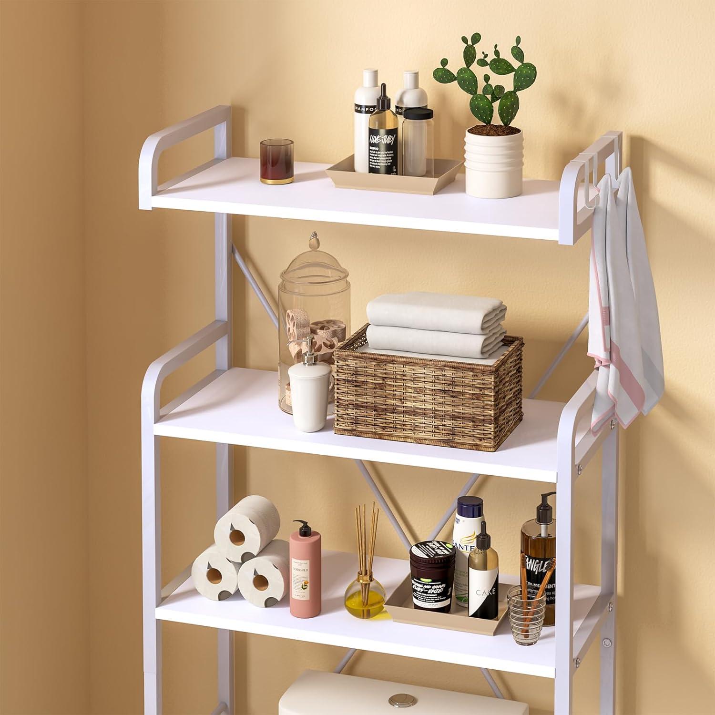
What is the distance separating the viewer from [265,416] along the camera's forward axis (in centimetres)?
401

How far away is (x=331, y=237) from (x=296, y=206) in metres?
0.67

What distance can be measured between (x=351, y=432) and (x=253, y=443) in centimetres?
17

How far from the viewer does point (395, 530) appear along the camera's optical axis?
4.50 m

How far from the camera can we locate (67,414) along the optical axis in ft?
15.3

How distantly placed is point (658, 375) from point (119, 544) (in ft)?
5.11

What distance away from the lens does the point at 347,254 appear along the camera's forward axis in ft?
14.2

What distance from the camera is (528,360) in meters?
4.23

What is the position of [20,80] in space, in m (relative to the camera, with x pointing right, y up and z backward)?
(-0.62, 0.51, -4.20)

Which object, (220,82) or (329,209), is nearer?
(329,209)

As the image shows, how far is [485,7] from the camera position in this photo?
3.99m

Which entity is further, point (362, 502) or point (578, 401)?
point (362, 502)

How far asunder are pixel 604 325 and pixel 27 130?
128cm

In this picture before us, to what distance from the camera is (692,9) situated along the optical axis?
12.4 ft

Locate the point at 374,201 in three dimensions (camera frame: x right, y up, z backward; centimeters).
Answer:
(3, 25, -371)

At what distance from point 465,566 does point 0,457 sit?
0.97m

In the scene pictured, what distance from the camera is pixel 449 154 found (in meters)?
4.14

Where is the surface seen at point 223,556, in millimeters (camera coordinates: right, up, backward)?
(-239, -355, -4078)

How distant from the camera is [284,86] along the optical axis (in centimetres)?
425

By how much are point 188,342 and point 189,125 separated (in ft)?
1.40

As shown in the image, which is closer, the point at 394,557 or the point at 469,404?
the point at 469,404
